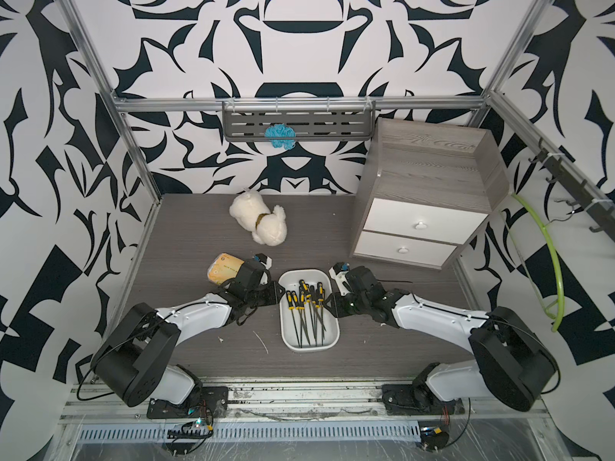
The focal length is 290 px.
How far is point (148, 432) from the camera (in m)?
0.712
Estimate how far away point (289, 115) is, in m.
0.961
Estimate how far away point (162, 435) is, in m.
0.707
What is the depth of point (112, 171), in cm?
95.9
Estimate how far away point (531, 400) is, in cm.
42.4
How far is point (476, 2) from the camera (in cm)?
75.6
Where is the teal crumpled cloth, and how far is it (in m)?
(282, 135), 0.928 m
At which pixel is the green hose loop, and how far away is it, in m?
(534, 211), 0.734 m
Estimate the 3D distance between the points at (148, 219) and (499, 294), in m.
1.293
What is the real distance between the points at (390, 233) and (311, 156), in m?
0.433
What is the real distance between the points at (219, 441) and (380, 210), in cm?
70.4
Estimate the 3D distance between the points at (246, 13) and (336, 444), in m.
1.107
